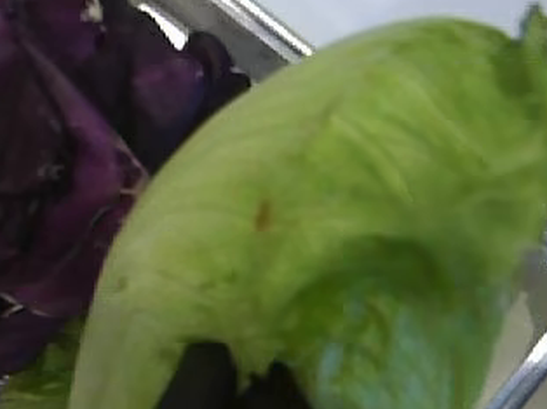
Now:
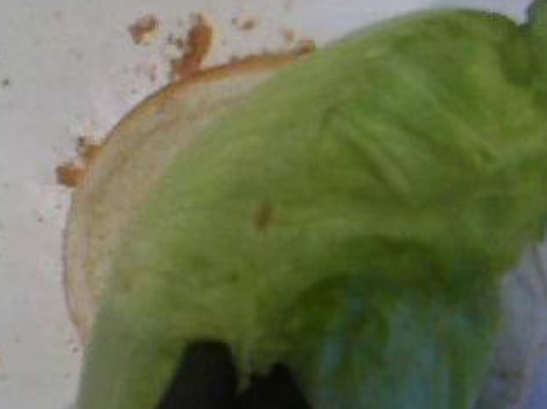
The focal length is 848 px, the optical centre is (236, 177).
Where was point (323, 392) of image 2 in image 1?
moved
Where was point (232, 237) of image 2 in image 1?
moved
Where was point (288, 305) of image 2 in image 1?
moved
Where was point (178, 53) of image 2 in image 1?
out of view
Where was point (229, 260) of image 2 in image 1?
moved
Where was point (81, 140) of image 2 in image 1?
out of view
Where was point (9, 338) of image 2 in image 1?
out of view
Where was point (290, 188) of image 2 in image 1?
moved
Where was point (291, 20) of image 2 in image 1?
out of view
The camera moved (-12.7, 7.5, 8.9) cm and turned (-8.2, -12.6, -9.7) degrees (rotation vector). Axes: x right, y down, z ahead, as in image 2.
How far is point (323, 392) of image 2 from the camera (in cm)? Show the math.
Match in image 1: it moved, so can't triangulate
Depth by eye ≈ 11.3 cm
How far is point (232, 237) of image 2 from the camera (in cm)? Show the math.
Match in image 1: it moved, so can't triangulate
Depth by eye ≈ 11.8 cm
